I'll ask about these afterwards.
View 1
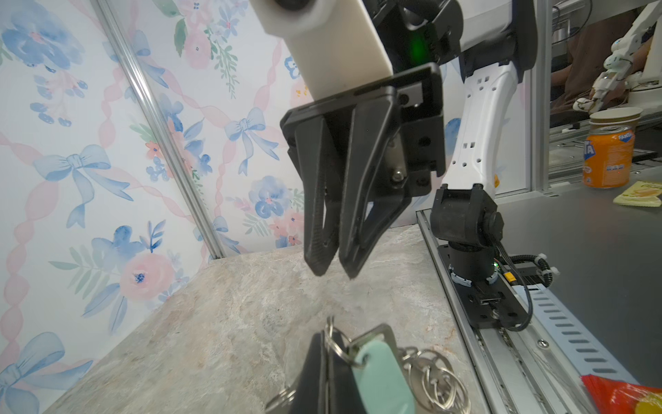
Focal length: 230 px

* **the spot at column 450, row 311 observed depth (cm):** 35.1
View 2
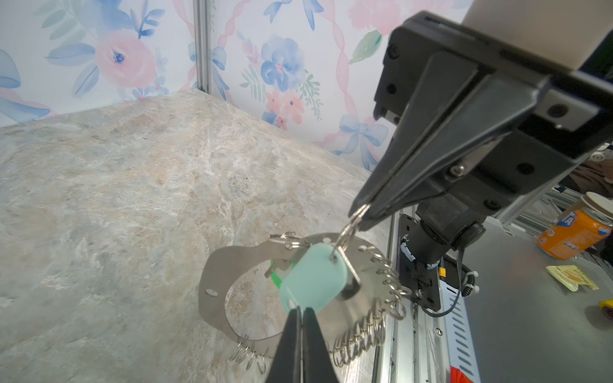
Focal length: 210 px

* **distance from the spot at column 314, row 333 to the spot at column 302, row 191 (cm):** 39.0
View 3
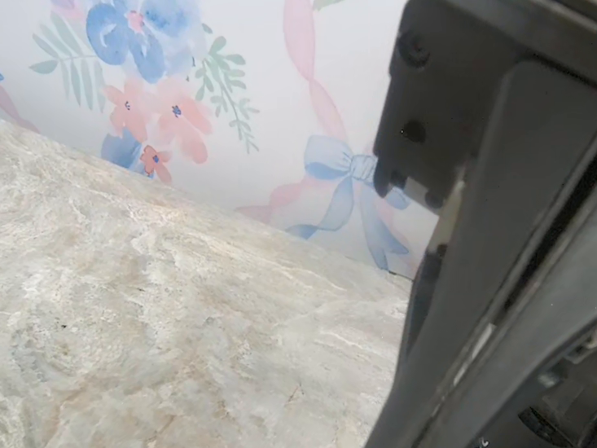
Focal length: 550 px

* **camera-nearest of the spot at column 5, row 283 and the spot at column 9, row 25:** spot at column 5, row 283
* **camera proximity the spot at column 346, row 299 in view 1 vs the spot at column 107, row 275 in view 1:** spot at column 346, row 299 in view 1
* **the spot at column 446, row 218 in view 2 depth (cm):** 32.1
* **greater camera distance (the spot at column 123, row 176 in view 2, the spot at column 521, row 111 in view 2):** spot at column 123, row 176 in view 2
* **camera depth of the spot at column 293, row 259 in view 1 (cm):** 64.0
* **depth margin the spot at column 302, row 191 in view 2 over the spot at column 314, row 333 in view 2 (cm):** 38.7
